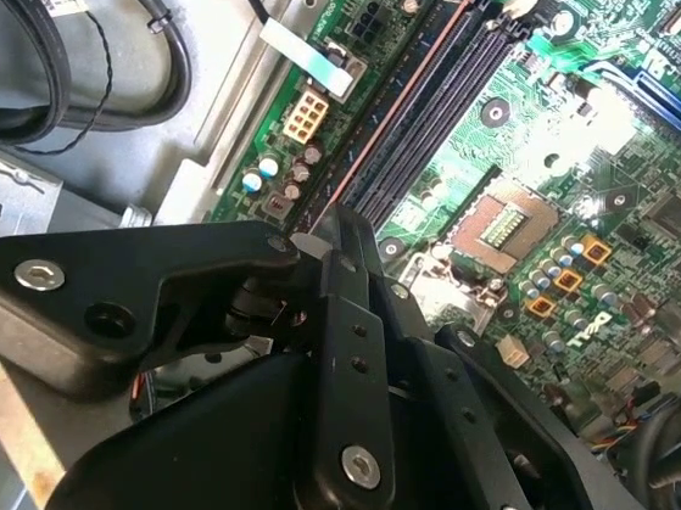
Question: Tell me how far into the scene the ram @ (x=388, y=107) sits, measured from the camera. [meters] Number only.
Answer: 0.169

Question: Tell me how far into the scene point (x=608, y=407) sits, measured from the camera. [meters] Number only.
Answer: 0.266

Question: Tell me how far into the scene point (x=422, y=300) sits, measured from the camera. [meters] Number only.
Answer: 0.239

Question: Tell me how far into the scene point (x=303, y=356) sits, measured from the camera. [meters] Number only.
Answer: 0.091

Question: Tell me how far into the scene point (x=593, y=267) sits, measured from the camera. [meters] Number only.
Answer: 0.239

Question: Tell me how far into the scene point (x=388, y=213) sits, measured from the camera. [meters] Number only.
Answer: 0.215

